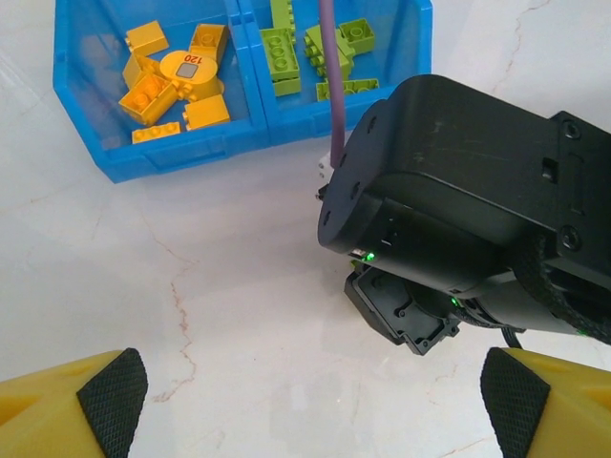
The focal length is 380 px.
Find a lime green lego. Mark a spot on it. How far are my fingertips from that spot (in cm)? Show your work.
Where the fingertips would meet: at (312, 368), depth ≈ 9.4 cm
Lime green lego: at (357, 32), depth ≈ 41.7 cm
Ahead = object depth - fingertip depth = 41.7 - 9.4 = 32.3 cm
Right of the fingertips ≈ 5.6 cm
Down from the fingertips ≈ -25.4 cm
Straight-line distance = √(ahead² + right² + down²) = √(32.3² + 5.6² + (-25.4)²) = 41.5 cm
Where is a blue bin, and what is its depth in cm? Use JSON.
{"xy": [92, 52], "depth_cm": 34.2}
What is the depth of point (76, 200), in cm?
37.1
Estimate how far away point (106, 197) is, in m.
0.371
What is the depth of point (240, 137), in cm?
33.4
